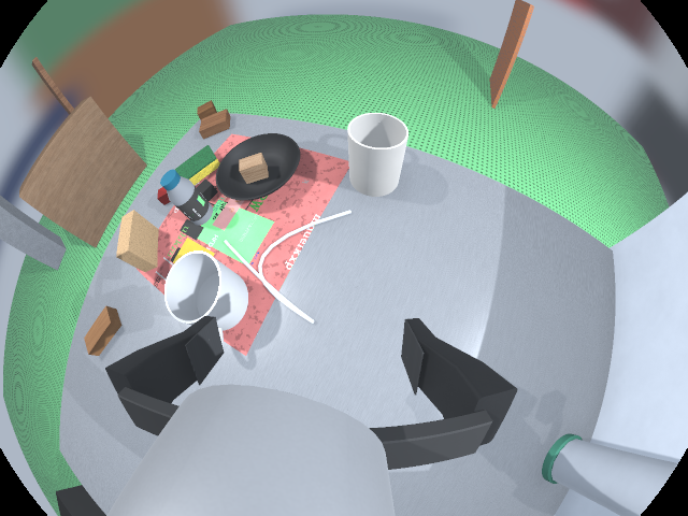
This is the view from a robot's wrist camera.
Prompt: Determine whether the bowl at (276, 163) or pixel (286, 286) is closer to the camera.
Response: pixel (286, 286)

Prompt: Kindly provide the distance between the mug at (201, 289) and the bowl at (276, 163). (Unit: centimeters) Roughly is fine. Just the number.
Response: 25

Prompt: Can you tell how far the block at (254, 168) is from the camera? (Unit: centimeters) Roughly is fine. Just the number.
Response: 36

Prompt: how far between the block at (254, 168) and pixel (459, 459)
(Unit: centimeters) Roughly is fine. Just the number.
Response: 53

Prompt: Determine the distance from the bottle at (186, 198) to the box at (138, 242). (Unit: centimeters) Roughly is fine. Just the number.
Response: 12

